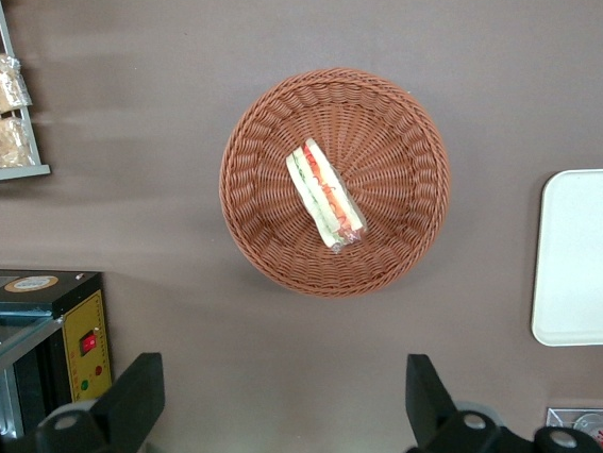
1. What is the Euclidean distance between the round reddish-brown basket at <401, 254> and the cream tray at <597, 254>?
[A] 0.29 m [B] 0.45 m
A
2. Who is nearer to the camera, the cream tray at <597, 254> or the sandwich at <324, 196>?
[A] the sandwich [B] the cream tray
A
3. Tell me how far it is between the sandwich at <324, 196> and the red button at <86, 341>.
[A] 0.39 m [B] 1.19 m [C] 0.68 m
A
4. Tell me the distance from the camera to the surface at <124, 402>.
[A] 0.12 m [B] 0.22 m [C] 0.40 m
A
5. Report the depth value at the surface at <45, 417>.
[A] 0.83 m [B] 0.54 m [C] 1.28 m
B
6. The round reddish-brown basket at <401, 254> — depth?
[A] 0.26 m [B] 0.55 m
B
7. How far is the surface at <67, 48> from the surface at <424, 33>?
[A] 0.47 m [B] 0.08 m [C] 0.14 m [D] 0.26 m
A
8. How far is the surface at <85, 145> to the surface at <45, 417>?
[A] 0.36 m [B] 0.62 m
A
